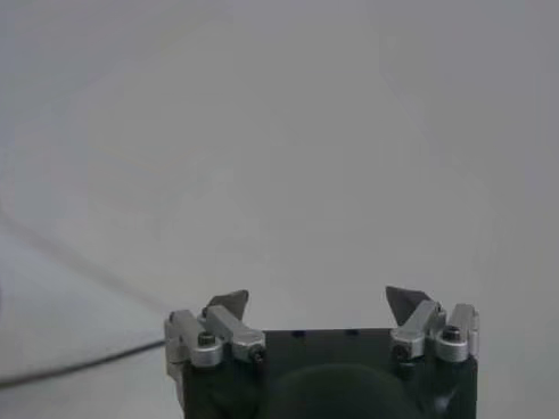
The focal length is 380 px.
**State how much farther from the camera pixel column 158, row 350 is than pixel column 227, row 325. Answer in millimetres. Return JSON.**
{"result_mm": 348}

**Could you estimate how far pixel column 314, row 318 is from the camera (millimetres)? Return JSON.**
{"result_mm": 433}

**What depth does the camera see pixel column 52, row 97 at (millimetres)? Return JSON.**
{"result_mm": 487}

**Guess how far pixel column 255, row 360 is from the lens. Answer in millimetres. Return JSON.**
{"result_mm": 138}

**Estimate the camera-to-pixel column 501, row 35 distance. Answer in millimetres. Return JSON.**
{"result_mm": 340}

